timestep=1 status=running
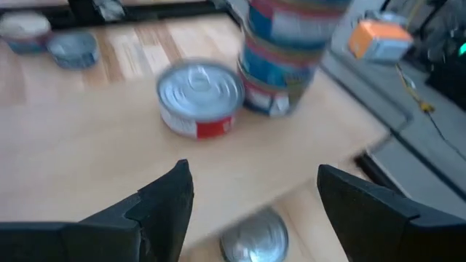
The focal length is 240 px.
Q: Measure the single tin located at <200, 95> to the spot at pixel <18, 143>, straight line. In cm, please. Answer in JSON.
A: {"value_cm": 16.5}
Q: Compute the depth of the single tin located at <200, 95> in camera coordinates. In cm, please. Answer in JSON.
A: {"value_cm": 23.1}
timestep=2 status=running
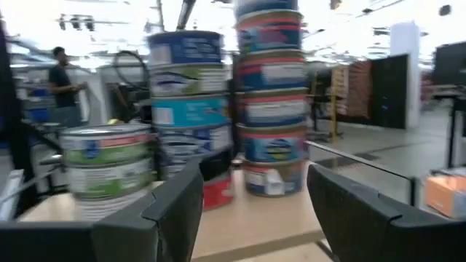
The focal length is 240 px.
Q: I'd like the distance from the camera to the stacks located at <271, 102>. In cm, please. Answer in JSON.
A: {"value_cm": 26.2}
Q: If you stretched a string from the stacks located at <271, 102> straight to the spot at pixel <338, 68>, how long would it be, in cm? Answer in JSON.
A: {"value_cm": 606.8}
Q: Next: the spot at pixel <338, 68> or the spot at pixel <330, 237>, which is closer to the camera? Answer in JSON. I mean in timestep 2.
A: {"value": "spot at pixel <330, 237>"}
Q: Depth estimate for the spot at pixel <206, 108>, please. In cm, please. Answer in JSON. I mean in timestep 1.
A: {"value_cm": 22.2}
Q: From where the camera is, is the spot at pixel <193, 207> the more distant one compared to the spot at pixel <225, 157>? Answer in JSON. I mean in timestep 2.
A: {"value": false}
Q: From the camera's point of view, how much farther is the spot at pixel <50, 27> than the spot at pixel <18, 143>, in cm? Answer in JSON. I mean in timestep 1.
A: {"value_cm": 27.9}
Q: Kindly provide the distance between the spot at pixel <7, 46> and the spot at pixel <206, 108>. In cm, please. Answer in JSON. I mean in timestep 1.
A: {"value_cm": 54.2}
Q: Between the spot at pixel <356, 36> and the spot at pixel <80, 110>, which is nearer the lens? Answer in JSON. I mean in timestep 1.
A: {"value": "spot at pixel <80, 110>"}
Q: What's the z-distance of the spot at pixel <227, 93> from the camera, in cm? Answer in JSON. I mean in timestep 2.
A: {"value_cm": 27.0}
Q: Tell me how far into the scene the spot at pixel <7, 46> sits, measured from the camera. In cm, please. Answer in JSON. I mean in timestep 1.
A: {"value_cm": 48.5}
